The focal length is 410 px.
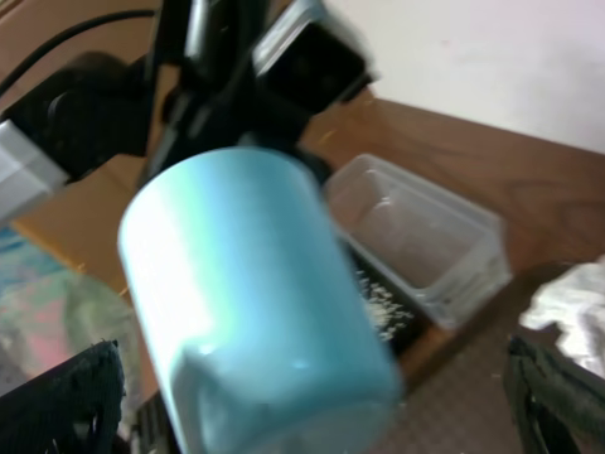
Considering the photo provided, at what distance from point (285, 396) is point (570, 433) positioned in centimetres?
5.6

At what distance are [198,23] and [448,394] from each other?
43.4 centimetres

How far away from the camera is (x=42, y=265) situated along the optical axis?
0.961m

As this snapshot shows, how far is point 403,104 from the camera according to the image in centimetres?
93.8

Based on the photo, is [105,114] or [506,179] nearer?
[105,114]

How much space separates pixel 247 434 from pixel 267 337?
0.022 meters

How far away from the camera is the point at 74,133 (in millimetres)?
245

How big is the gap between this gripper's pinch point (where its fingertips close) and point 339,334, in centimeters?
1.4

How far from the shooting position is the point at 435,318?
0.496 m

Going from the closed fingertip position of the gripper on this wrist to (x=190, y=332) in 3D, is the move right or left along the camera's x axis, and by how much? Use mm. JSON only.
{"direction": "left", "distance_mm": 29}

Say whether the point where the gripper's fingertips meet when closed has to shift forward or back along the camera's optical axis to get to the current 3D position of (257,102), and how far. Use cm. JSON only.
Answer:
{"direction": "forward", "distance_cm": 10.8}

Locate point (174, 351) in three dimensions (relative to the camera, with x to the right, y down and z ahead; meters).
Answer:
(-0.033, 0.032, 0.106)

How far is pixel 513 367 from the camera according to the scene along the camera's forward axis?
91mm

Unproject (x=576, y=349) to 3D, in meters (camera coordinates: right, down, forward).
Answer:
(0.253, 0.113, 0.373)

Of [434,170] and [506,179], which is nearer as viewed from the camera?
[506,179]

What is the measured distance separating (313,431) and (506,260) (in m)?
0.500

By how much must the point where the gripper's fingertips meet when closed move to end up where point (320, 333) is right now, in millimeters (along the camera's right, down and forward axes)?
(4, -8, 7)

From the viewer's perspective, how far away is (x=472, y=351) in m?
0.470

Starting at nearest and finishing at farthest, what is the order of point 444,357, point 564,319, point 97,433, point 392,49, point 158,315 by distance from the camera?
point 97,433, point 158,315, point 564,319, point 444,357, point 392,49

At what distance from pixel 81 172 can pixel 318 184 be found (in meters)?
0.157

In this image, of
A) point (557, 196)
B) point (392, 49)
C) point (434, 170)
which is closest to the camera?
point (557, 196)

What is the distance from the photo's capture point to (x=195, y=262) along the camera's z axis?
0.113m

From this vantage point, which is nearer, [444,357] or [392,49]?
[444,357]

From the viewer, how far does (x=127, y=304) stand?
105.9 cm

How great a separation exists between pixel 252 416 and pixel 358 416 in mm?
28

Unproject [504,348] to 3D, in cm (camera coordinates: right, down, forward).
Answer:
(22.4, 13.5, 45.0)

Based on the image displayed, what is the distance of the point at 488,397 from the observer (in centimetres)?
42.7
